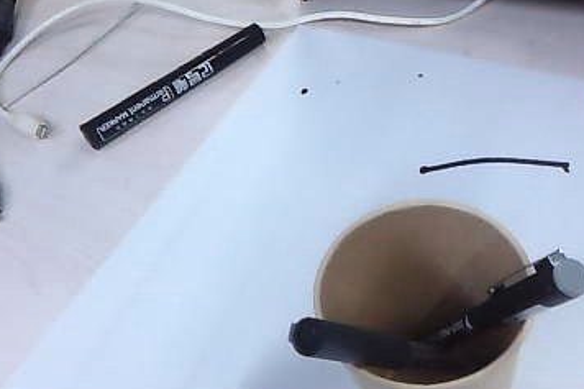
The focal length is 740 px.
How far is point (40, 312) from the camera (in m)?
0.395
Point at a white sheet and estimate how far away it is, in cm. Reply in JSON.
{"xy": [174, 330], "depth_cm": 37.2}
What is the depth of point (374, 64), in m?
0.488
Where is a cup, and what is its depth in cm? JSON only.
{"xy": [415, 263], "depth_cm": 29.8}
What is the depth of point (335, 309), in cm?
27.2
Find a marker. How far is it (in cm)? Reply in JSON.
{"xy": [174, 84], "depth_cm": 49.1}
